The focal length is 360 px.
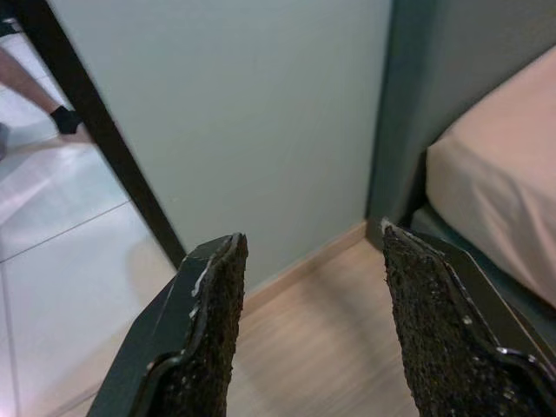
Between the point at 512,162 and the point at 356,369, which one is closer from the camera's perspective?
the point at 512,162

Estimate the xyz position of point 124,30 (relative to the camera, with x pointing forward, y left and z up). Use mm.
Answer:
(341, 148, 170)

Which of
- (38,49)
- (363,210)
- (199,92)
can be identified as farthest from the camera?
(363,210)

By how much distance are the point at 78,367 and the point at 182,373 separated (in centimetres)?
90.0

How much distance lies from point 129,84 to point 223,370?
37.4 centimetres

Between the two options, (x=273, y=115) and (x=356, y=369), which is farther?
(x=356, y=369)

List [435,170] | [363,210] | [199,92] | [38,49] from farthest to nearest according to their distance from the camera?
1. [363,210]
2. [435,170]
3. [199,92]
4. [38,49]

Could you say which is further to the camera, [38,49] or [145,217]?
[145,217]

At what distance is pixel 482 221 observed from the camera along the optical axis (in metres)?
0.59

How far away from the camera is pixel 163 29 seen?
0.36 metres

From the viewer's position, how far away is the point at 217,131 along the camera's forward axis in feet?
1.58

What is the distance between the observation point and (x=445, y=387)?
69 millimetres

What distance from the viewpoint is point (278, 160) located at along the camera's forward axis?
58.6 cm

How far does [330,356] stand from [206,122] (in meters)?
0.57

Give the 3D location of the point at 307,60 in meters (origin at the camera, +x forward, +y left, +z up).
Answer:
(0.483, -0.038, 0.200)

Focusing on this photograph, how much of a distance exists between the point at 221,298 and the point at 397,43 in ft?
1.86

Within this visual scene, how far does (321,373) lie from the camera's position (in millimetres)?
754

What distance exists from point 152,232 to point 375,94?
0.43m

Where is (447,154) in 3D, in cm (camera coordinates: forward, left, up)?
(59.4, -28.1, 9.0)

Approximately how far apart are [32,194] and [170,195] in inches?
36.08

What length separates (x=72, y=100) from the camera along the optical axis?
1.211ft

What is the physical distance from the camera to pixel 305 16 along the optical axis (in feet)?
1.44

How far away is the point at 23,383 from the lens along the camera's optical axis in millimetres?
775
